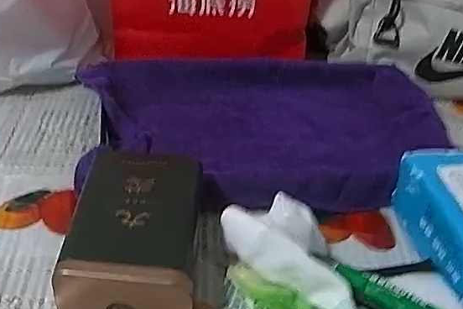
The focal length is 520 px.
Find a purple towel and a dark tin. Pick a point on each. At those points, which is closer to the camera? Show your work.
Purple towel: pixel (264, 129), depth ≈ 50.4 cm
Dark tin: pixel (126, 245), depth ≈ 29.7 cm
Comparison: 29.7 < 50.4
Answer: dark tin
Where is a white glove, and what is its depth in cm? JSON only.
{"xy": [287, 241], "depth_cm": 29.5}
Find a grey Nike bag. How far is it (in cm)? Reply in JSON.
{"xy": [432, 27], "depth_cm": 53.1}
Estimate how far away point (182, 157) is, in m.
0.36
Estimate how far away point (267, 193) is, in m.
0.40
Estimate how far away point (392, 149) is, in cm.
47.8
